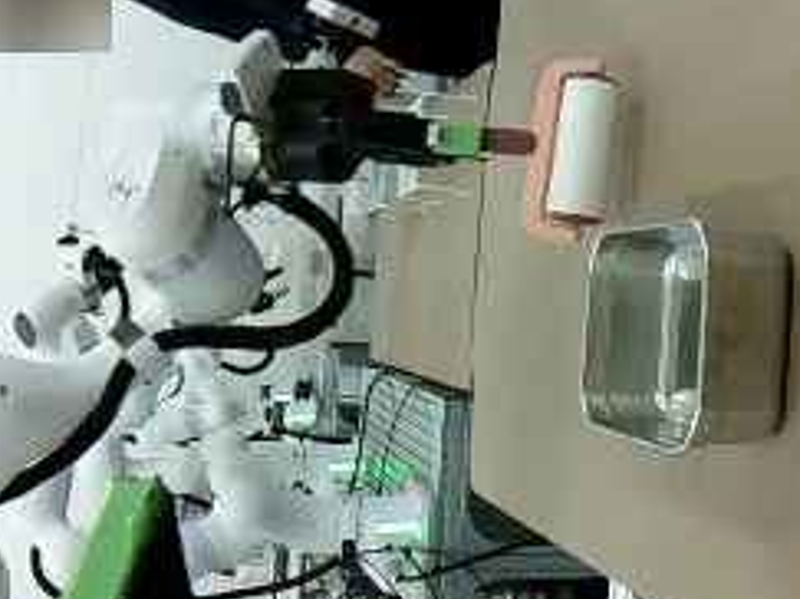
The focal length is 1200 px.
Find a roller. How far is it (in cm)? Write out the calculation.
Position in the image: (567, 199)
Endpoints: (561, 241), (587, 59)
Apparent span = √((587 - 561)² + (241 - 59)²) = 184 px
Physical span ≈ 14.1 cm
Distance = focal length × physical span / apparent span = 1200 × 14.1 / 184 = 92.0 cm
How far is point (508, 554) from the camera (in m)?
2.203
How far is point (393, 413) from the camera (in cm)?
260.1
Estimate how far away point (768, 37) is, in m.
0.689
